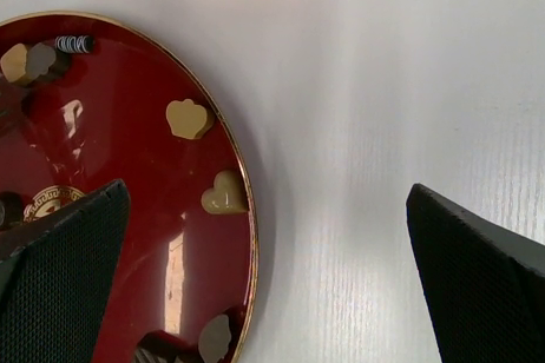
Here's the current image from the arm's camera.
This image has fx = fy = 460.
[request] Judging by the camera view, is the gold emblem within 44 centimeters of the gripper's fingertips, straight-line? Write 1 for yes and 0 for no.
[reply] 1
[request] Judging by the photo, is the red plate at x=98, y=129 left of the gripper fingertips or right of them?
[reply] Left.
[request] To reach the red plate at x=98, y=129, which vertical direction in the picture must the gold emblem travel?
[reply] Up.
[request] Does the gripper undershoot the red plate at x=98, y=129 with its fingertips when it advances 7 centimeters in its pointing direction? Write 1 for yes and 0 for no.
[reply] 1
